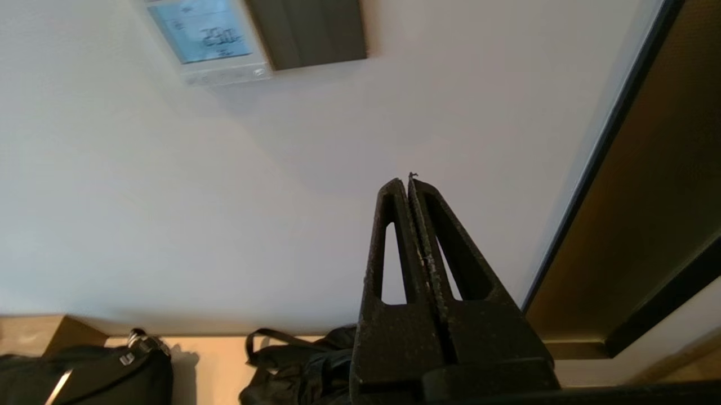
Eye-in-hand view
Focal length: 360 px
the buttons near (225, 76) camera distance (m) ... 0.338
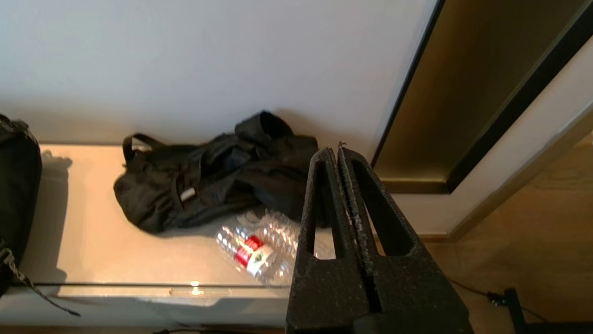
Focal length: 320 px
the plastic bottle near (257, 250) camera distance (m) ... 0.612
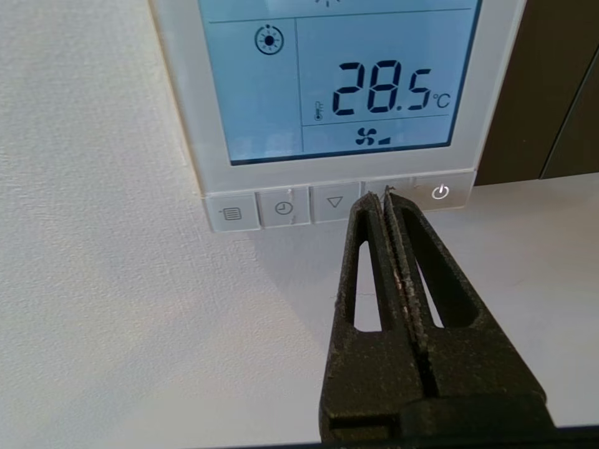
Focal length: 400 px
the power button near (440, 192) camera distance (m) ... 0.131
